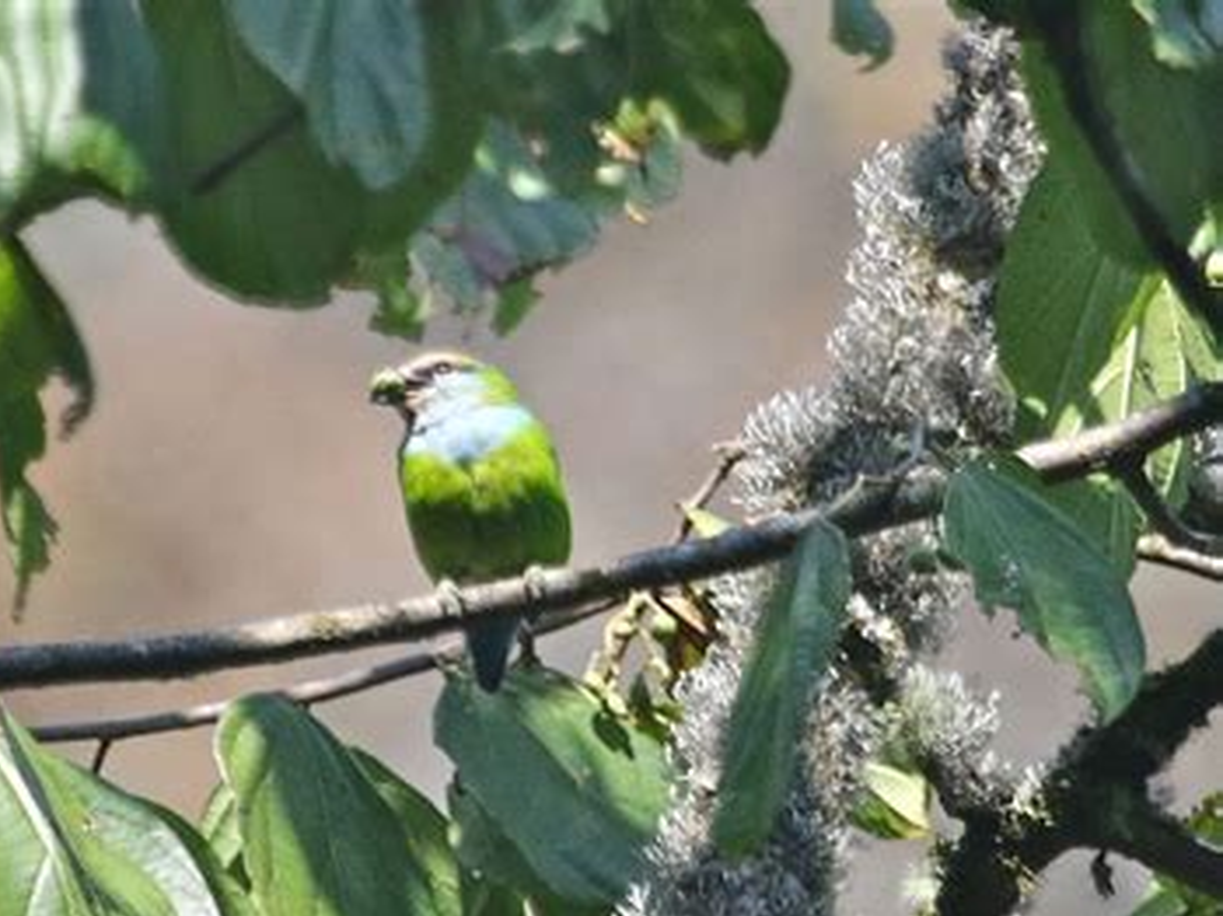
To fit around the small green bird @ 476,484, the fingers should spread 0.05 m.
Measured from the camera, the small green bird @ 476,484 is 1.66 m away.
